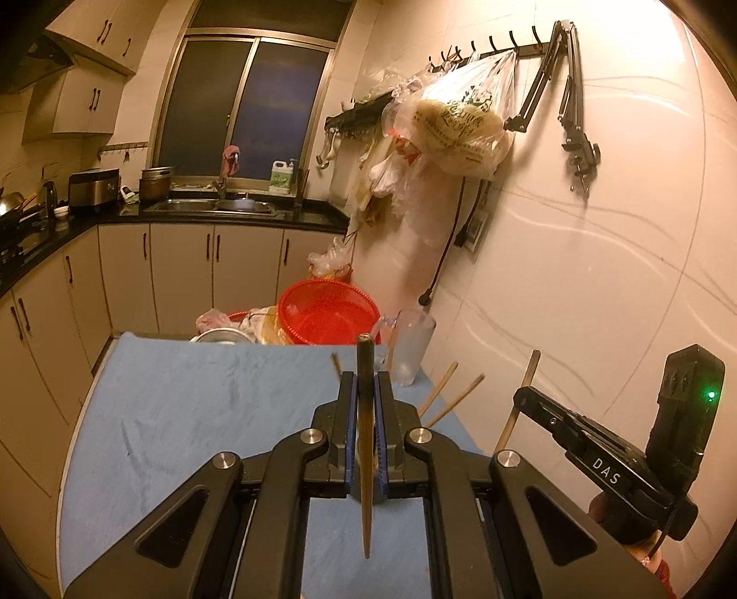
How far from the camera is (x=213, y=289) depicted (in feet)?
4.525

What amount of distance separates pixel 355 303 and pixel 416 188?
0.492 meters

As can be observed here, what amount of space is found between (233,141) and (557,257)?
1.950 meters

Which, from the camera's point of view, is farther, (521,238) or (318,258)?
(318,258)

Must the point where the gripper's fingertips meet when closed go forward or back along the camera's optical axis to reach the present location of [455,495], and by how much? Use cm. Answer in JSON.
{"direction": "back", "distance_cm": 7.5}

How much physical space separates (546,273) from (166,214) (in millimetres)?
1550

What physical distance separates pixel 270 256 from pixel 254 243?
0.360ft

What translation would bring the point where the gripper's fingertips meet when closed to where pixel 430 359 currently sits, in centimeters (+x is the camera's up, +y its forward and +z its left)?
(-11.6, 67.6, -19.1)

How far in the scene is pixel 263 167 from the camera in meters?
1.698

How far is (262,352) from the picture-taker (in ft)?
1.852

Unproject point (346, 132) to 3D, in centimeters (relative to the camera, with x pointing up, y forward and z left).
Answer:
(109.6, 153.5, 11.8)

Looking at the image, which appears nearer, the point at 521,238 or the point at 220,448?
the point at 220,448

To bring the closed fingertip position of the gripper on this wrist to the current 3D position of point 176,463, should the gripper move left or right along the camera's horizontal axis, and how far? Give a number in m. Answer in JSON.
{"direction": "left", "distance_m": 0.267}

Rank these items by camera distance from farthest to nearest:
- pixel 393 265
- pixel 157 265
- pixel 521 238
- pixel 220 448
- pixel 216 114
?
pixel 216 114
pixel 157 265
pixel 393 265
pixel 521 238
pixel 220 448

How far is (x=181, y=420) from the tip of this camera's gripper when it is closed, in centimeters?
39.7

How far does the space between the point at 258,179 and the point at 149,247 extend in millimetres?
910

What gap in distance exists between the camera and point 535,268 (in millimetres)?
493

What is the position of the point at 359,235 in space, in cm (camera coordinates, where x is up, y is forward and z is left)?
(34.1, 132.3, 2.6)

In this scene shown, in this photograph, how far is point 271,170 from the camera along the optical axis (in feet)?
5.664

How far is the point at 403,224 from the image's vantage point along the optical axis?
96.7cm

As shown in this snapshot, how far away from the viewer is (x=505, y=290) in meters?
0.567

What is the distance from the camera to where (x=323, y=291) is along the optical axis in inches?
40.83

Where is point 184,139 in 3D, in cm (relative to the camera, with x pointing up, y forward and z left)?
(113.3, 137.6, 122.4)

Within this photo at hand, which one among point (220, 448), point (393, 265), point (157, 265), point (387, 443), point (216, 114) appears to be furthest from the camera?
point (216, 114)

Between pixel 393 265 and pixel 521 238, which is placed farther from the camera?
pixel 393 265

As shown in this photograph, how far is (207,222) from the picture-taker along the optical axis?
1199 millimetres

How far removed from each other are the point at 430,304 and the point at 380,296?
0.332 metres
